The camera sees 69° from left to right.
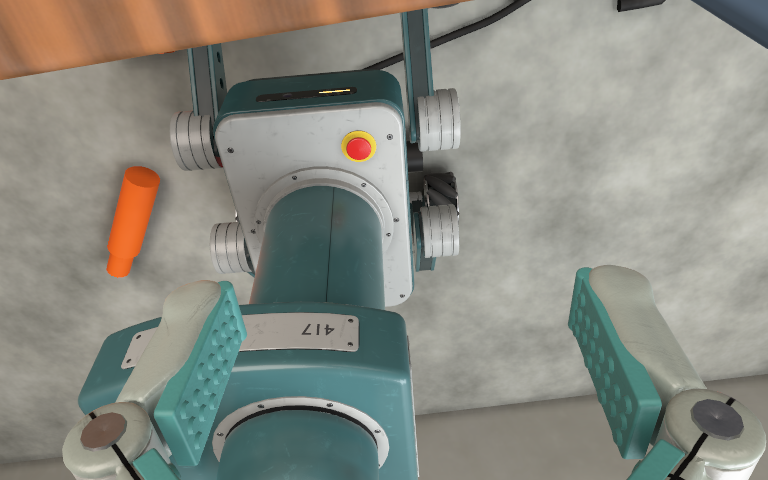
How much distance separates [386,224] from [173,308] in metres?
0.73

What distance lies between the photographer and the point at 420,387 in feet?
6.07

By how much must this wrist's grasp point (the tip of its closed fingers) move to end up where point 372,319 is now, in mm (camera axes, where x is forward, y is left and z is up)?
(392, 15, -60)

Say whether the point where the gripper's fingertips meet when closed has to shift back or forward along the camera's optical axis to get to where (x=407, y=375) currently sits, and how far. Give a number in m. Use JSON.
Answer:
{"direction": "forward", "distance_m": 0.359}

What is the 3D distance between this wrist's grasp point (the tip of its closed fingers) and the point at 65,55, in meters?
0.31

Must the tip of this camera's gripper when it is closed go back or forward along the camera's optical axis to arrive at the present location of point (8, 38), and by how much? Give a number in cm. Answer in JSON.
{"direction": "forward", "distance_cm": 20.1}

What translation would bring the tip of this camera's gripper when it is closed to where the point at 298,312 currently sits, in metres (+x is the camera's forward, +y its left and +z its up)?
(0.385, 0.081, -0.053)

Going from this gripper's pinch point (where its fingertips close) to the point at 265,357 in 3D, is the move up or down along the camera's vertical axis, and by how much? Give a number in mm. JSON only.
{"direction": "down", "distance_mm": 85}

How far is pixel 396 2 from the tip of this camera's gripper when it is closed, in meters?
0.24

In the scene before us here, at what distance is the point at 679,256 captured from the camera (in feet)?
4.99

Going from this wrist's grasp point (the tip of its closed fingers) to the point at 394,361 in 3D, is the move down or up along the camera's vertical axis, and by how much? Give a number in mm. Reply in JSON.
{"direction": "down", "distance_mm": 92}

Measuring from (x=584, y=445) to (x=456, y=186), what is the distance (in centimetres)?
104.8

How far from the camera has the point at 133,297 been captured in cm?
155.1

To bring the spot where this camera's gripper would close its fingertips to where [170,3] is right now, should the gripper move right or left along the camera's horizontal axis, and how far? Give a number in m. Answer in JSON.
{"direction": "left", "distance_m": 0.123}

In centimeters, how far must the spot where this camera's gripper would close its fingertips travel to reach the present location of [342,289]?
50.7

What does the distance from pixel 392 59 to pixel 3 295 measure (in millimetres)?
1244

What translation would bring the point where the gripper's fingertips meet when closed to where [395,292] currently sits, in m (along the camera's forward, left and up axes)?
(0.813, -0.015, -0.075)

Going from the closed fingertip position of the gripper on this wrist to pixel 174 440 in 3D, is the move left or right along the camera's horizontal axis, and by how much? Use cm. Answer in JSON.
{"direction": "left", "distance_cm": 3.9}

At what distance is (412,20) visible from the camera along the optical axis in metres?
0.81

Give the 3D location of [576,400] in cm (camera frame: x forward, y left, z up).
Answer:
(189.8, -65.4, -54.6)
